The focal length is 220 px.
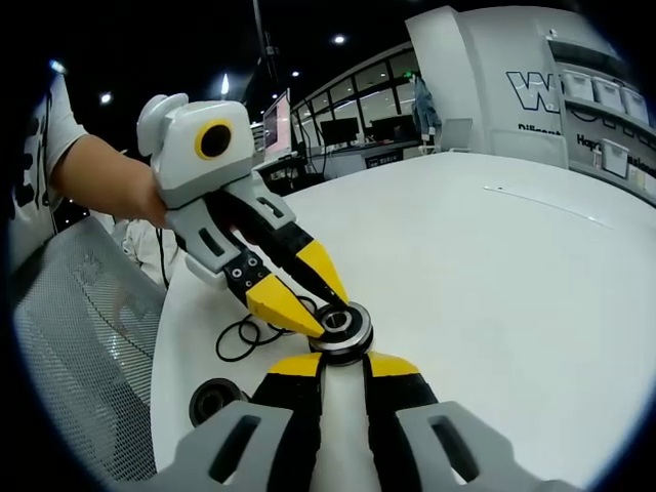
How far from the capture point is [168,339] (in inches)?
6.44

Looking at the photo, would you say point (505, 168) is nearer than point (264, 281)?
No

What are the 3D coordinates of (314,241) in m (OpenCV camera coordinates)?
(-0.016, -0.007, 0.150)

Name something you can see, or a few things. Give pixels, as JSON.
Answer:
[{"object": "dark band", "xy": [312, 301]}]

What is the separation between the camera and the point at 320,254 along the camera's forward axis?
146 millimetres

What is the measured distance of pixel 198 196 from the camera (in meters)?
0.127

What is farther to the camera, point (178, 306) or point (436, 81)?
point (436, 81)

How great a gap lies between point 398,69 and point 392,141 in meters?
1.776

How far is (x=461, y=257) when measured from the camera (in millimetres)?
189

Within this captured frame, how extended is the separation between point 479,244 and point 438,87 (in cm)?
245.3

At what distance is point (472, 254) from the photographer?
0.189m

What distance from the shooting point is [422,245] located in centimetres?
22.6

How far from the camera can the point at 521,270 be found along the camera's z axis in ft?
0.483

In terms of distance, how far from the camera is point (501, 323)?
0.368ft

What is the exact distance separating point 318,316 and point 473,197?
34.7 cm

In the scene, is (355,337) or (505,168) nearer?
(355,337)

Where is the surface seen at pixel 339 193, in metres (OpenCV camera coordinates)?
(0.004, -0.140, 0.504)

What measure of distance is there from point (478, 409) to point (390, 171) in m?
0.649
